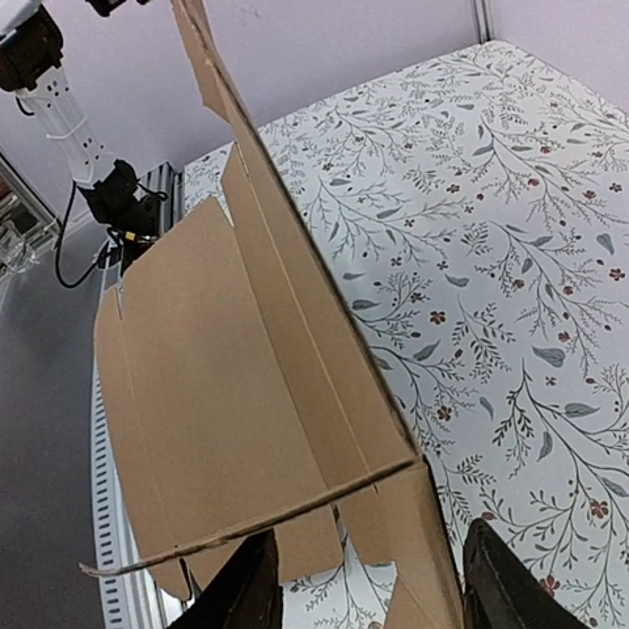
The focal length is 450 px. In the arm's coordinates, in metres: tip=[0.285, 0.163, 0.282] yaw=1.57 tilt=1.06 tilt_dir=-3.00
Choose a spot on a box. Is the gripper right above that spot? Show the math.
Box: at (253, 418)
Spot straight below the gripper: (458, 569)
Gap right in the image: about -0.149 m
Gap up in the image: about 0.125 m
Image right, in the arm's axes = (cos(yaw), sin(yaw)) = (cos(1.57), sin(1.57)) = (0.001, 1.000)
Image up, in the arm's axes = (-sin(yaw), cos(yaw)) = (-1.000, 0.001)
Move = gap right * image right + gap up * image up = -0.149 * (0.001, 1.000) + 0.125 * (-1.000, 0.001) = (-0.125, -0.149) m
New position = tip + move = (0.285, 0.163) + (-0.125, -0.149) = (0.160, 0.014) m
Length of the move = sqrt((-0.125)^2 + (-0.149)^2) = 0.194 m
Lined up (within 0.02 m)? 0.194 >= 0.02, so no
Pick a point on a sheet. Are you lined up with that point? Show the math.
Sheet: at (565, 300)
Spot straight below the gripper: (458, 569)
Gap right in the image: about 0.138 m
Gap up in the image: about 0.240 m
Image right, in the arm's axes = (cos(yaw), sin(yaw)) = (cos(1.57), sin(1.57)) = (0.001, 1.000)
Image up, in the arm's axes = (-sin(yaw), cos(yaw)) = (-1.000, 0.001)
Move = gap right * image right + gap up * image up = 0.138 * (0.001, 1.000) + 0.240 * (-1.000, 0.001) = (-0.240, 0.138) m
New position = tip + move = (0.285, 0.163) + (-0.240, 0.138) = (0.045, 0.301) m
Length of the move = sqrt((-0.240)^2 + 0.138^2) = 0.277 m
Lined up (within 0.02 m)? 0.277 >= 0.02, so no
